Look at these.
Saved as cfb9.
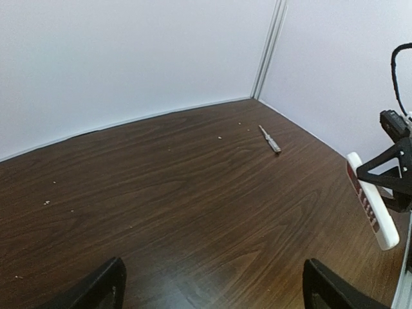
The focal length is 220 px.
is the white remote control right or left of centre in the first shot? Right
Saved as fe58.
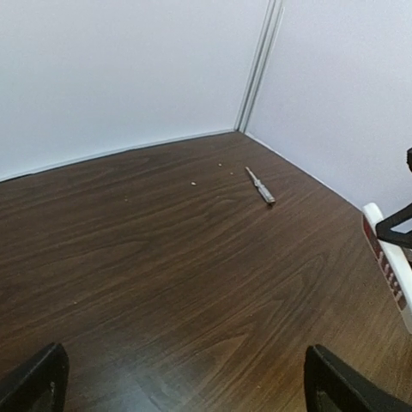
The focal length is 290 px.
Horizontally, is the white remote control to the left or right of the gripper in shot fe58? Right
